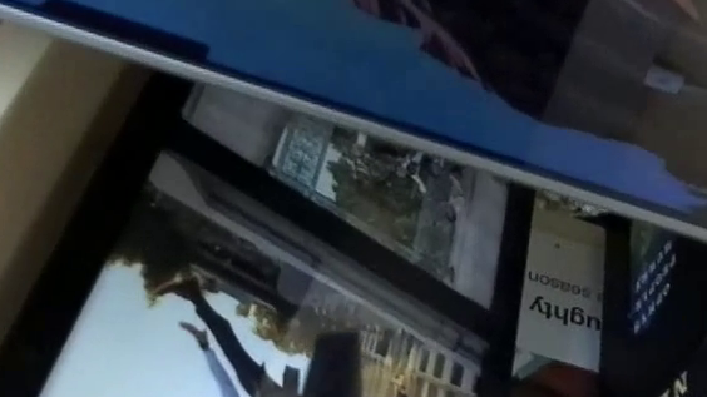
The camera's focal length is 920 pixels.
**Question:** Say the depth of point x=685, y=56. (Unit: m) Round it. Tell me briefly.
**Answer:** I'd say 0.27m.

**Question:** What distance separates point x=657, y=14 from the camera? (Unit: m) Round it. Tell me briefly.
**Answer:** I'd estimate 0.30m.

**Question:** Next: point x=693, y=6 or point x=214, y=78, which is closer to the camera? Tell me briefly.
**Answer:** Point x=214, y=78, by the look of it.

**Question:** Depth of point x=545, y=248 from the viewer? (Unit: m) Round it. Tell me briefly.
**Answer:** About 0.55m.

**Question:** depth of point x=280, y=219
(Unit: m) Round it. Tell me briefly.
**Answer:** 0.38m or so.

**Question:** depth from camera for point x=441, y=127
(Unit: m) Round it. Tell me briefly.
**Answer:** Somewhere near 0.20m.

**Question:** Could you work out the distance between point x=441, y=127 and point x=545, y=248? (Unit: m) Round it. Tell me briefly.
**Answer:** About 0.36m apart.

